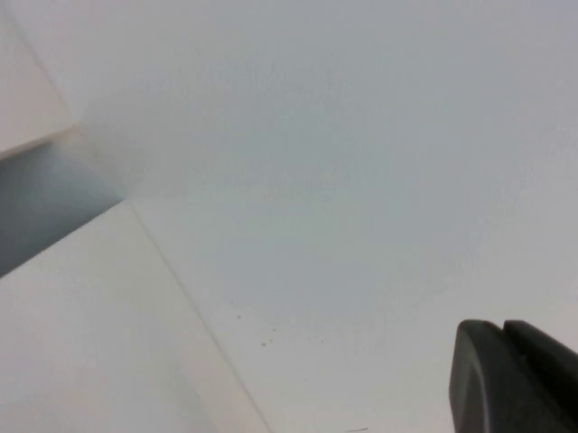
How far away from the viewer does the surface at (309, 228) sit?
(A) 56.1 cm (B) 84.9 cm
A
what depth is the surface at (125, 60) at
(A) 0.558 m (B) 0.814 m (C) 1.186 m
A
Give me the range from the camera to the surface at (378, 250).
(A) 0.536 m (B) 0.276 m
A
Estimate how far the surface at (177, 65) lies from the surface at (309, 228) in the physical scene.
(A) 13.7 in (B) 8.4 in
B
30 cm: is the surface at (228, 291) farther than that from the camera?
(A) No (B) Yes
B
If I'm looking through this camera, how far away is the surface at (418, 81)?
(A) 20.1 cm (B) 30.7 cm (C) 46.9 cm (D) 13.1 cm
C
